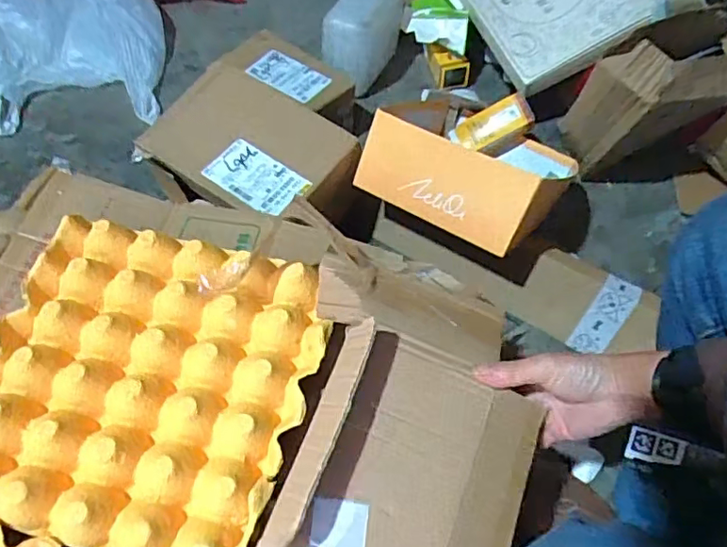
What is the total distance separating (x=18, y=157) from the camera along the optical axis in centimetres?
99.7

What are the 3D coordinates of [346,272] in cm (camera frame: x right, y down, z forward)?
(-1.7, -0.1, 54.4)

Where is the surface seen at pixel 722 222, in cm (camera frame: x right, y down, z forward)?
(27.8, -4.0, 46.2)

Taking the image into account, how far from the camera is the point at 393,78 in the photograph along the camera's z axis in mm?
1208

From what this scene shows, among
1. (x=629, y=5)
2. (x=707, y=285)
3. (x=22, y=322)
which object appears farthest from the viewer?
(x=629, y=5)

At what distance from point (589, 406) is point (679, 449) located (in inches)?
3.22

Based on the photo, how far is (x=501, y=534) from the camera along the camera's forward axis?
1.528 ft

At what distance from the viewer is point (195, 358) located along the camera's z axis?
0.516 metres

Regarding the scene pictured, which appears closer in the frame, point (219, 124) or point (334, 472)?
point (334, 472)

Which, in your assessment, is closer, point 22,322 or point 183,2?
point 22,322

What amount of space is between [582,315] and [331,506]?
52.8 centimetres

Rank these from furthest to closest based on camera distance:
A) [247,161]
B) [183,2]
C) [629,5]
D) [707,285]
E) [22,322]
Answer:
1. [183,2]
2. [629,5]
3. [247,161]
4. [22,322]
5. [707,285]

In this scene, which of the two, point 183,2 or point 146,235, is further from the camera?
point 183,2

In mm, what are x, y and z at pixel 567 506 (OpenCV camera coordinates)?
(230, 264, 662)

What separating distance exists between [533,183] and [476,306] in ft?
0.679

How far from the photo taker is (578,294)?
0.833 m

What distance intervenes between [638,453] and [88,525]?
41.8 centimetres

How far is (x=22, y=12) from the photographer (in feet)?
3.721

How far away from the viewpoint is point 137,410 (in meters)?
0.486

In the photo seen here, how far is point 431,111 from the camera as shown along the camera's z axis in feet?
3.359

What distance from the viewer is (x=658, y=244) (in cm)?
100.6

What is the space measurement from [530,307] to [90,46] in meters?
0.956

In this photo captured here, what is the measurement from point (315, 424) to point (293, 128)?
19.43 inches
